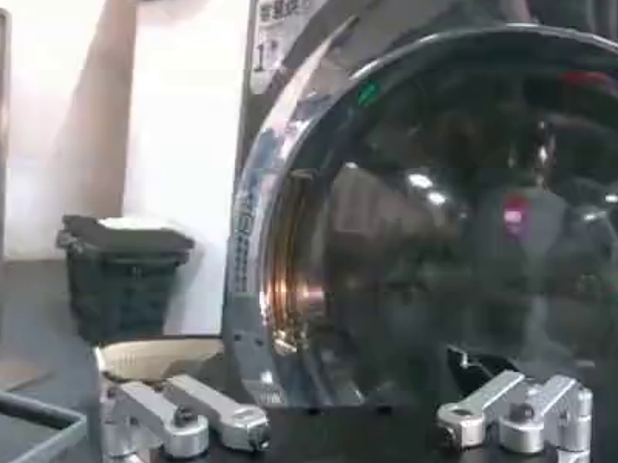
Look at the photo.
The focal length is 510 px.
Seen from the camera, point (x=195, y=247) lies further off than point (x=50, y=96) by about 36 cm.
The camera is separated from point (x=82, y=246) by 172 cm.
Of point (x=136, y=130) and point (x=326, y=111), the one sitting further away is point (x=136, y=130).
Of point (x=95, y=300) and point (x=27, y=317), the camera is closer to point (x=95, y=300).
Going straight from point (x=82, y=246) to point (x=50, y=96) covers 50 cm.
The segment joining point (x=27, y=317) and point (x=95, y=300) has a length of 54 cm.
